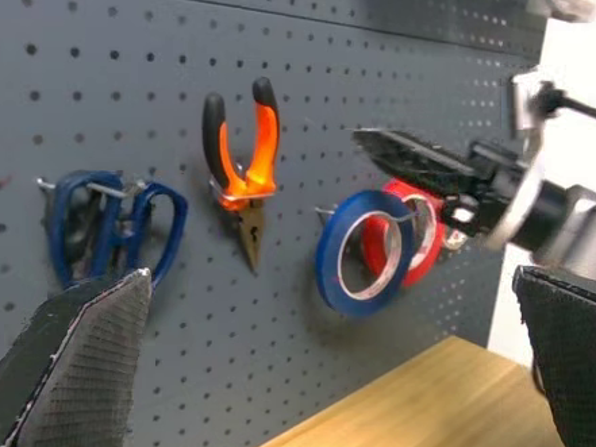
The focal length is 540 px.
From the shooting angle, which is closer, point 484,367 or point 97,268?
point 97,268

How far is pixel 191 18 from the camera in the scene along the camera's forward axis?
0.36 meters

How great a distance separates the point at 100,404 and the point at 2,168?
0.27 m

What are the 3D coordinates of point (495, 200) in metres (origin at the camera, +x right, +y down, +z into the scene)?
(0.128, -0.015, 0.350)

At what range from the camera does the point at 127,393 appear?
0.09 meters

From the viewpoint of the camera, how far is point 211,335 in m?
0.45

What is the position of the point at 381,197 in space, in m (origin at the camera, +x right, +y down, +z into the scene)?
(0.070, -0.021, 0.456)

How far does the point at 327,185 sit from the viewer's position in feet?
1.63

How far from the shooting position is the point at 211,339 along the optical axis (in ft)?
1.47

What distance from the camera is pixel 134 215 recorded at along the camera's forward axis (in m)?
0.32

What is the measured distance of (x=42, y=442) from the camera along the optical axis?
6.1 cm

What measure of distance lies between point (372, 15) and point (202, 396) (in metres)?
0.37

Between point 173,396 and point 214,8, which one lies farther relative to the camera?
point 173,396

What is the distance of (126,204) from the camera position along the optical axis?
327 mm

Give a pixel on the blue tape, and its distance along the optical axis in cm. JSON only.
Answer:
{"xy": [325, 258], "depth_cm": 43.4}

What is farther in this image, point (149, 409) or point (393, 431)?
point (393, 431)

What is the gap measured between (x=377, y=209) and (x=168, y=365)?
0.21m

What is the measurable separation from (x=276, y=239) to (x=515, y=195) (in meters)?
0.20
